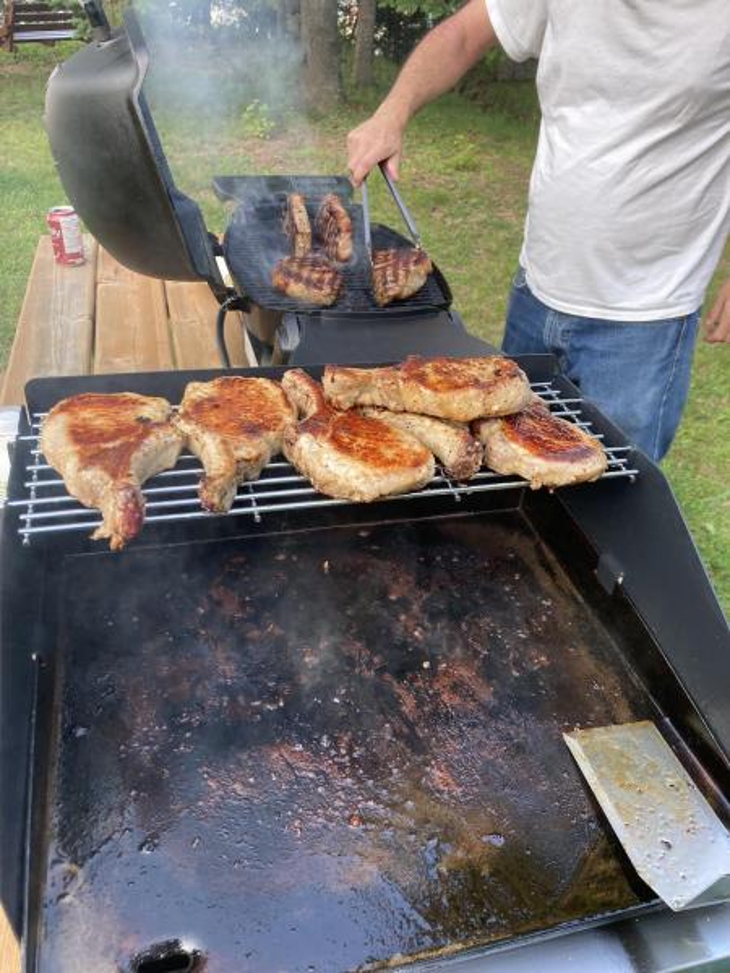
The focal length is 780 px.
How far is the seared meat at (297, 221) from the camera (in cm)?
119.6
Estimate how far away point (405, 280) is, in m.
1.038
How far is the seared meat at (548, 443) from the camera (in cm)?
74.8
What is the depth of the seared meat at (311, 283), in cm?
102.3
